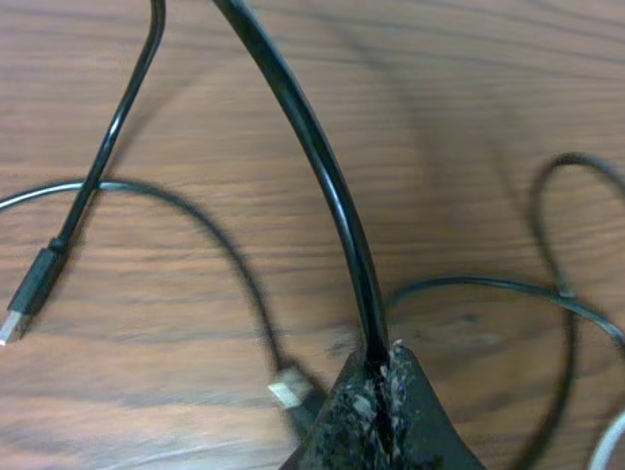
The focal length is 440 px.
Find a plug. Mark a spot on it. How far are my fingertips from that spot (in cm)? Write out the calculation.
Where the fingertips would meet: at (372, 403), depth ≈ 9.5 cm
Plug: at (35, 286), depth ≈ 18.5 cm
Ahead = object depth − fingertip depth = 18.5 − 9.5 = 9.0 cm
Right of the fingertips ≈ -14.3 cm
Down from the fingertips ≈ -1.6 cm
Straight-line distance = √(ahead² + right² + down²) = √(9.0² + (-14.3)² + (-1.6)²) = 17.0 cm
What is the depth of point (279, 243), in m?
0.209
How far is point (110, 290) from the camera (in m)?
0.193
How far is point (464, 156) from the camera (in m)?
0.235
